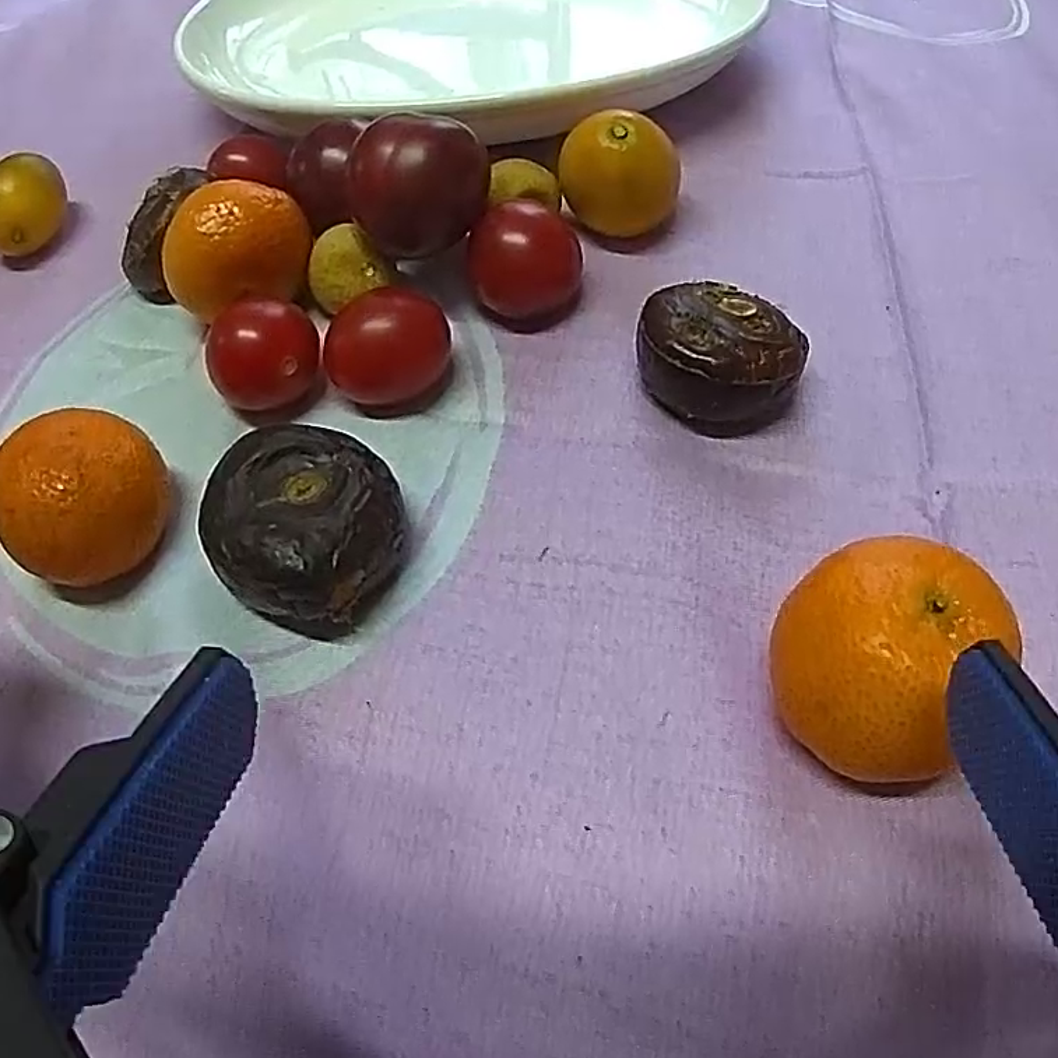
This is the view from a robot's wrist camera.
### What distance separates the lone orange at 889,657 from the camera in cm?
13

### Verify: width of the cherry tomato at 390,348 > 6 centimeters? Reply YES or NO.
NO

